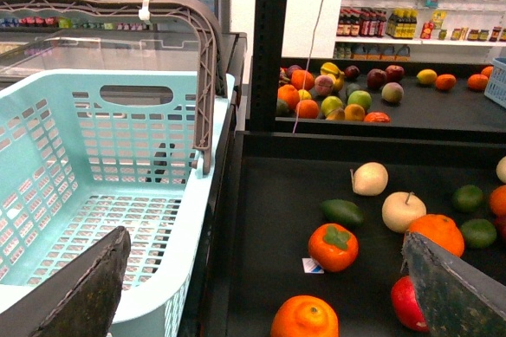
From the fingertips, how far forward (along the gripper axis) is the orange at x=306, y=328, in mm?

204 mm

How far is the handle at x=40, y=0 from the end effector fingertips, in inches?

11.0 in

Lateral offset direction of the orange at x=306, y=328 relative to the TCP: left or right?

Right

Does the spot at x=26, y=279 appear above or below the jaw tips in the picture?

Below

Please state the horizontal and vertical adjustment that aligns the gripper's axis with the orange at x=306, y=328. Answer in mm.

84 mm right, 334 mm down

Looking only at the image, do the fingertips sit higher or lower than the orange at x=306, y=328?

Higher

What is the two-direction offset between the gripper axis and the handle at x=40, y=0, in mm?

162 mm left, 49 mm up

